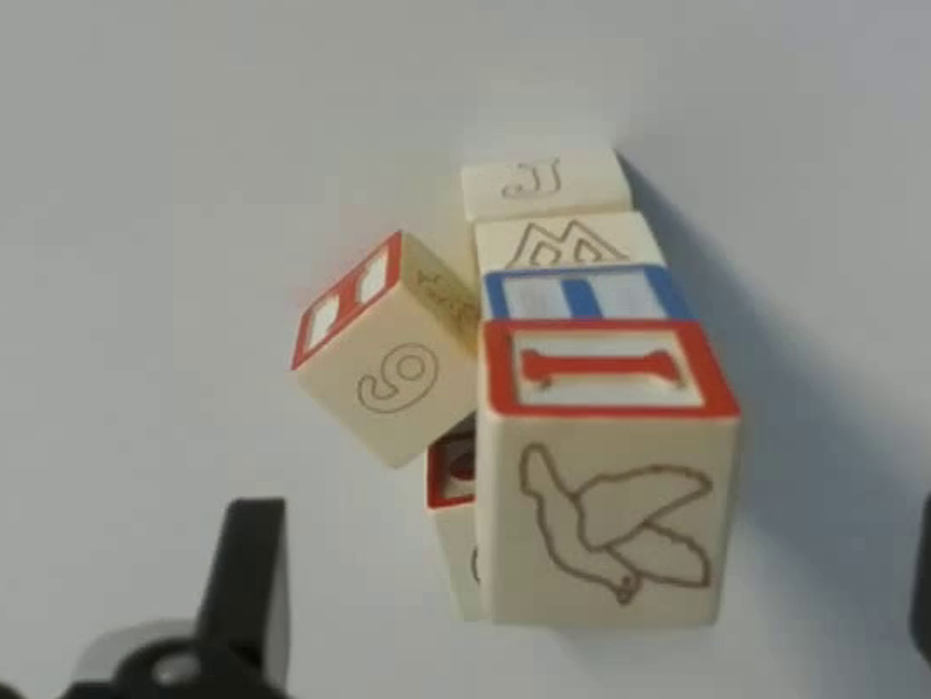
To reach the block seen at (609, 416), which vertical direction in the picture must the small pale wooden cube seen at (570, 182) travel?
Answer:
Down
Is the width of the block seen at (609, 416) greater than 6 centimeters? (yes/no)
Answer:
No
To get to the small pale wooden cube seen at (570, 182), which way along the depth axis does the block seen at (609, 416) move, closer to the camera or farther from it?
Answer:
Farther
Give the horizontal direction the block seen at (609, 416) has to move in to be centred in the image.
Answer:
Left
